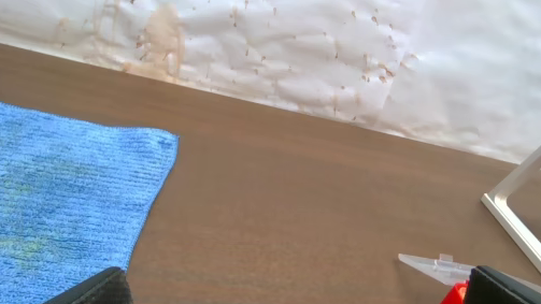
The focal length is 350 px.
> What is the distance between the camera and the point at x=8, y=272? Roughly is fine. Reply in plain English.
I'd estimate 249 millimetres.
> Of the point at x=332, y=172 and the point at x=242, y=56, which sits deeper in the scene? Reply in plain English.
Probably the point at x=242, y=56.
> Camera-to-point at x=43, y=231 range? Roughly is fine. Reply in plain English.
283 millimetres or so.
